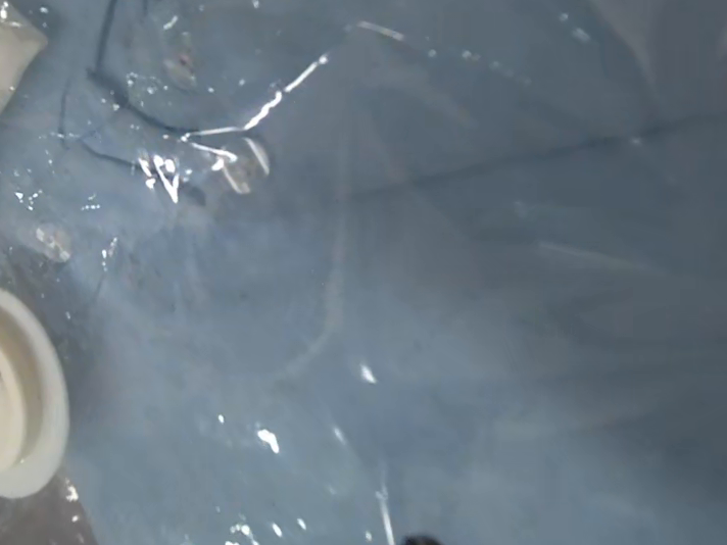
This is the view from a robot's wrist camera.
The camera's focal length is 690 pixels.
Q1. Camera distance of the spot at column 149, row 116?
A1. Maybe 0.150 metres.

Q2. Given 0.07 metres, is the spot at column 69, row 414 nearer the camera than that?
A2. No.

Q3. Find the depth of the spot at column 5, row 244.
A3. Looks like 0.174 metres.

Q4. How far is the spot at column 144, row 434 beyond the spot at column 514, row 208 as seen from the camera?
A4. I'd say 0.031 metres.

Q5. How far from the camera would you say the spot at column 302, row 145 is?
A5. 0.145 metres.

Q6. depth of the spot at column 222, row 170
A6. Estimated at 0.150 metres.

